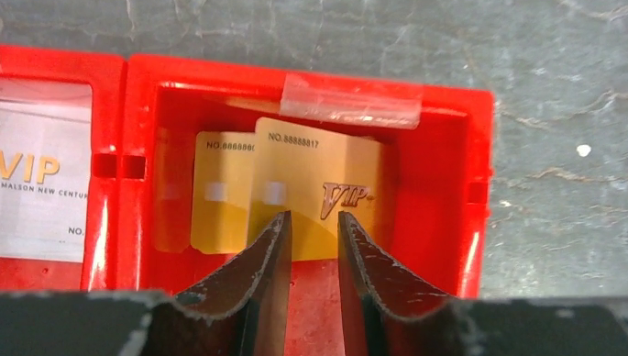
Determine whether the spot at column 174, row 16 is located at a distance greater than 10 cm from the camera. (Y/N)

Y.

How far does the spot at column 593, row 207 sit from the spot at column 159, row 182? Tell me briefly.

Around 22.7 cm, point to point.

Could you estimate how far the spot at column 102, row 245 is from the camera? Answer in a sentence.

It's 12.3 cm away.

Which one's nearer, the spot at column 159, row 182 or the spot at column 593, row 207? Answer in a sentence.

The spot at column 159, row 182 is the nearer one.

